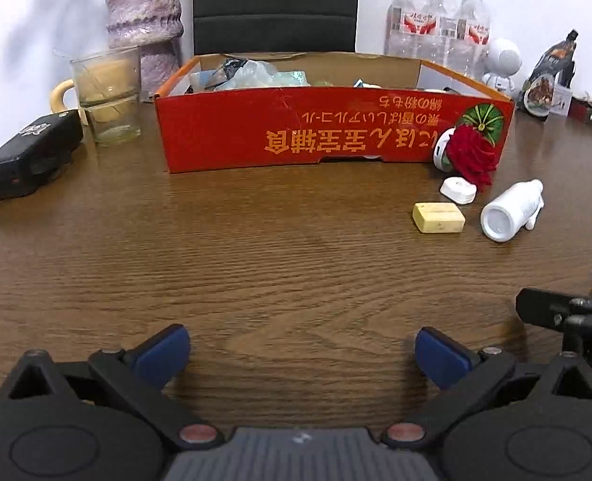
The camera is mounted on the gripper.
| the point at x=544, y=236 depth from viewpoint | 226 mm. |
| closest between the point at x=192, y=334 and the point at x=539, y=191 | The point at x=192, y=334. |
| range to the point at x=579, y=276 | 189 mm. |
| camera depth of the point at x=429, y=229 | 223 mm. |
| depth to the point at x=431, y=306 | 174 mm. |
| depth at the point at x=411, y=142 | 297 mm. |
